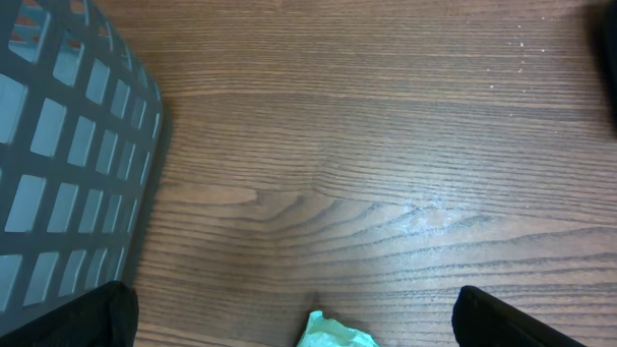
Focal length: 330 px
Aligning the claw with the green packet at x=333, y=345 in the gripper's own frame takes 1.2 inches right and 5.2 inches down.
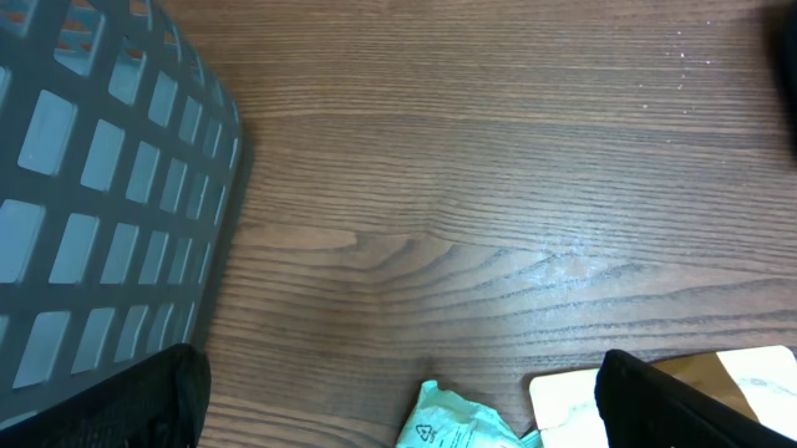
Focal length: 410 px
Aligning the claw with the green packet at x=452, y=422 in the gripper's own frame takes 1.2 inches right and 5.2 inches down.
